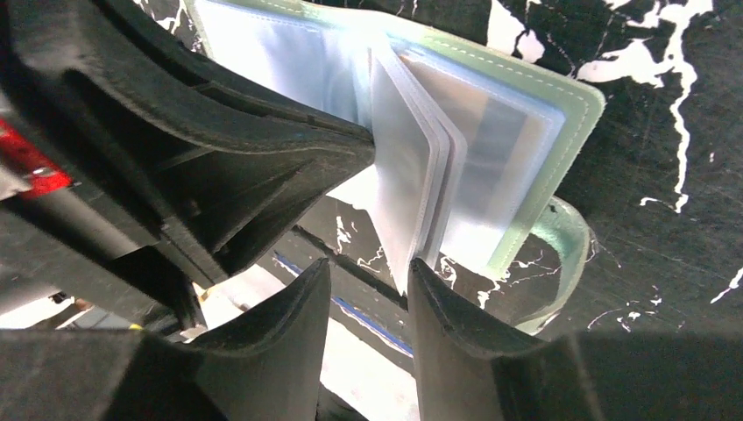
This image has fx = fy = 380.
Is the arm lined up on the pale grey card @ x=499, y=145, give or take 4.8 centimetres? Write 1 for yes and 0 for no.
0
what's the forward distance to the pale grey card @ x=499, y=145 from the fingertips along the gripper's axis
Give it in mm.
About 15 millimetres, forward only.
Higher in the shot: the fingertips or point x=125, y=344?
In the shot, the fingertips appear higher than point x=125, y=344.
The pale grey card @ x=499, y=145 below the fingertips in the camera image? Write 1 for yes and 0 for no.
0.
